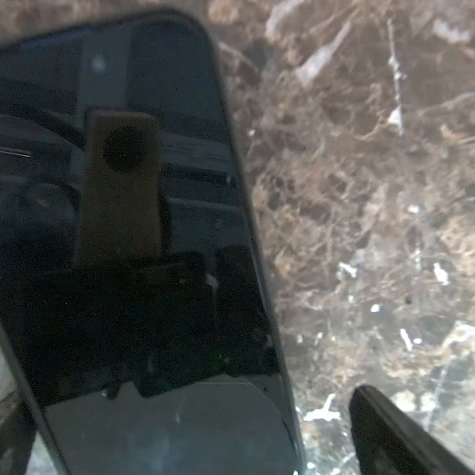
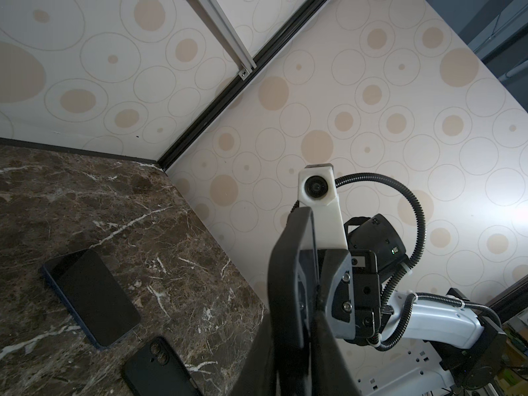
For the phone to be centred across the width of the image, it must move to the right.
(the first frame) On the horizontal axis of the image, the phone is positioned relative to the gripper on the left.
